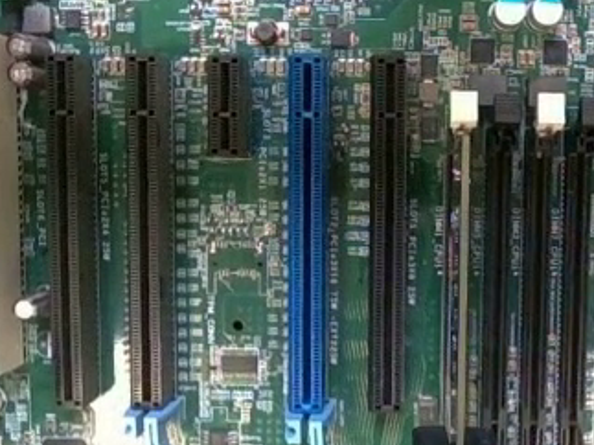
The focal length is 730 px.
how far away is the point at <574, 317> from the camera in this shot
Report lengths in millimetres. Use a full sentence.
The range from the camera to the point at <574, 317> is 181 millimeters.
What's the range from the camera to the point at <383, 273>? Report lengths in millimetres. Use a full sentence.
The camera's distance to the point at <383, 273> comes out to 185 millimeters.
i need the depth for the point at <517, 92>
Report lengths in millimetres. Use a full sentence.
Seen from the camera, the point at <517, 92> lies at a depth of 181 millimeters.
